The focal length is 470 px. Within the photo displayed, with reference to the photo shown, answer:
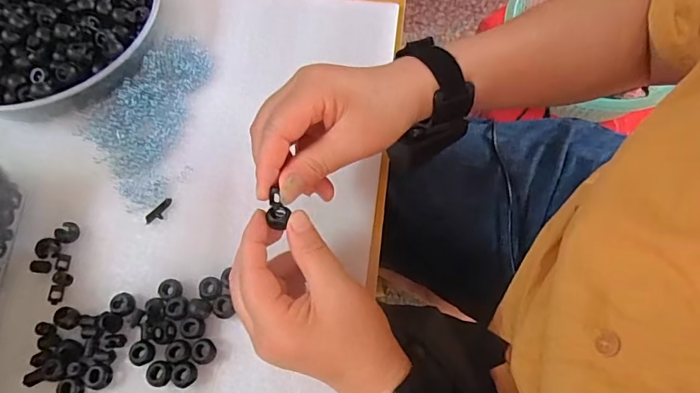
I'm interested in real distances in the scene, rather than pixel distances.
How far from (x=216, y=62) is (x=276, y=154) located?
195 mm

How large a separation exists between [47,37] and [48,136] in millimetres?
85

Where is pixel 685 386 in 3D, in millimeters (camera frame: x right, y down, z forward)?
(149, 85, 211)

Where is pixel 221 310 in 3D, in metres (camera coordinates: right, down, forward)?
(-0.097, 0.086, 0.356)

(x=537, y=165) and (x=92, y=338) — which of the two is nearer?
(x=92, y=338)

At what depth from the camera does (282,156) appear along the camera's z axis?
12.00 inches

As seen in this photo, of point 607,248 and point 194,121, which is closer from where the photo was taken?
point 607,248

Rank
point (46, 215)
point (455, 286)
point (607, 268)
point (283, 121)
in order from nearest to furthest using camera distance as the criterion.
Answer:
point (607, 268) < point (283, 121) < point (46, 215) < point (455, 286)

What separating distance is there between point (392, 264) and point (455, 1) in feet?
2.557

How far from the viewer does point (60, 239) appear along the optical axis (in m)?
0.382

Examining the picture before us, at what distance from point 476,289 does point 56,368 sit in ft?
1.234

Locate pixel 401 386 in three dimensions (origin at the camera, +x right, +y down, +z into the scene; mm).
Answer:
(32, 121, 300)

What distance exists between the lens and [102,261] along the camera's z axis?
0.382 meters

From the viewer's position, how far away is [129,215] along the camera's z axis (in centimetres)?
39.6

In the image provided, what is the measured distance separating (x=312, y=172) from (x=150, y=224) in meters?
0.169

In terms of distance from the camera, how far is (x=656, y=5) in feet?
1.109

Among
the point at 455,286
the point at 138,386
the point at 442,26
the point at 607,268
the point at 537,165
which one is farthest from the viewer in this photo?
the point at 442,26

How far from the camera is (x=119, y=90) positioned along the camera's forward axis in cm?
43.3

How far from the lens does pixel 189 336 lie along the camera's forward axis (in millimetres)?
350

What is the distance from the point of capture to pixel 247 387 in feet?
1.130

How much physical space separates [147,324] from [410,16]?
91.1 centimetres

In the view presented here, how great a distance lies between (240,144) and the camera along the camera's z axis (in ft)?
1.379
